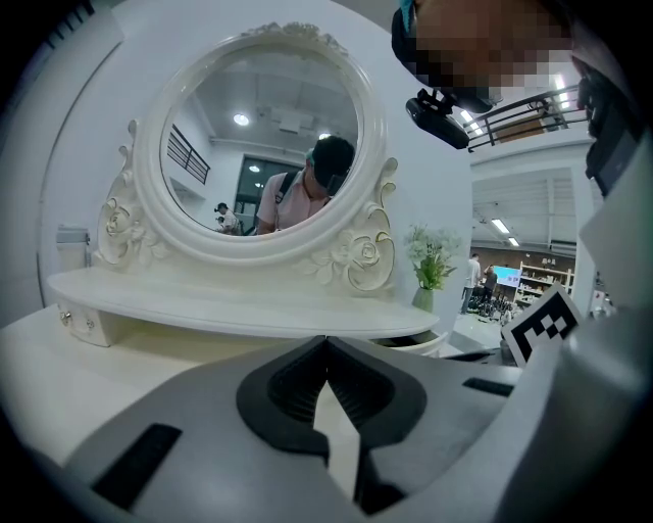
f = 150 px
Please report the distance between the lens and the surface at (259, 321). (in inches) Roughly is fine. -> 7 inches
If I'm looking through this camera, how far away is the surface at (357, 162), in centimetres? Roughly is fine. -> 28 centimetres
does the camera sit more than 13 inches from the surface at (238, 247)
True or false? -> False
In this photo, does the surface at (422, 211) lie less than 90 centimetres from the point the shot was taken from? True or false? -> True
